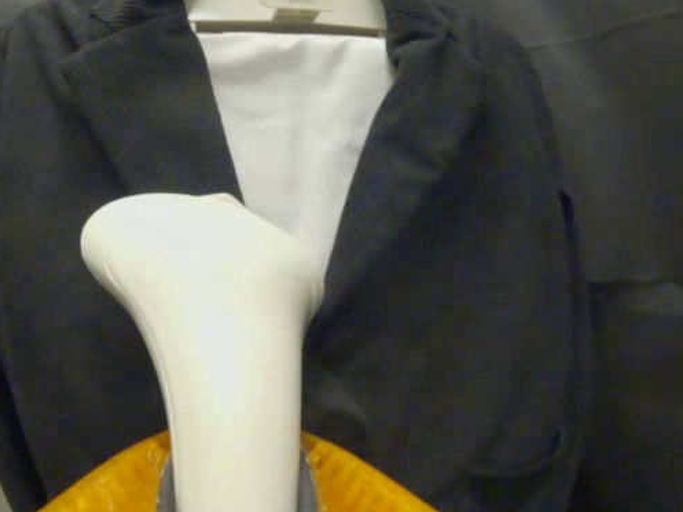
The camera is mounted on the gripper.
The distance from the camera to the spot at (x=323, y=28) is 23.1 cm.
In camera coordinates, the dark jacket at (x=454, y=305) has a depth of 24.1 cm.
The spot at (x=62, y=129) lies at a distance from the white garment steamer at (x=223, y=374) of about 16.2 cm.
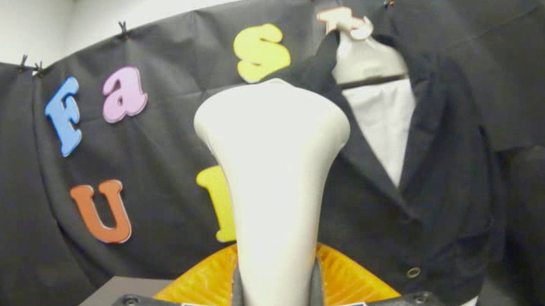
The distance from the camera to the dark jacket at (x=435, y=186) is 32.3 cm.
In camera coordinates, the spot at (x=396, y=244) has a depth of 32.2 cm.
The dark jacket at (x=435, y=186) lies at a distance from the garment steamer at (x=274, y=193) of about 32.9 cm.
